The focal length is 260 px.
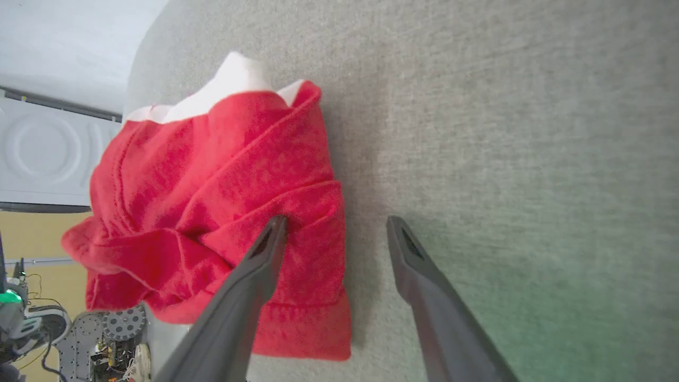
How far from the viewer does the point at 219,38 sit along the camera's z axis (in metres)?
0.224

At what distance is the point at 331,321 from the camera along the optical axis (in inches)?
4.52

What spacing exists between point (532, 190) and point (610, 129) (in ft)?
0.088

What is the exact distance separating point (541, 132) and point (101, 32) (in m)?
1.029

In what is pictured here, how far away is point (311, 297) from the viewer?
0.373ft

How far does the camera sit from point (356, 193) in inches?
4.94

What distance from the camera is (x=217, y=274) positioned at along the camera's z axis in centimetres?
12.8

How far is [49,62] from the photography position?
77.6 cm

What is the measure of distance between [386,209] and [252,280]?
64 millimetres

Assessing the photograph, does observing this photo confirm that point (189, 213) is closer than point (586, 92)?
No

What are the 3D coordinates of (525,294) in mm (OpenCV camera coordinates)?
(63, 35, 86)

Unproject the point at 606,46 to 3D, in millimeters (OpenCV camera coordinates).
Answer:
(81, -43, 74)

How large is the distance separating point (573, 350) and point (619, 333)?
0.045ft

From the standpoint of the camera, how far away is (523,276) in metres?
0.086

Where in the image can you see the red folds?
(212, 201)

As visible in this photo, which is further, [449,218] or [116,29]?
[116,29]

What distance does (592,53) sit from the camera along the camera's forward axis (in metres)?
0.076

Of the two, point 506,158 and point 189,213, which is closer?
point 506,158

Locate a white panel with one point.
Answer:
(43,153)
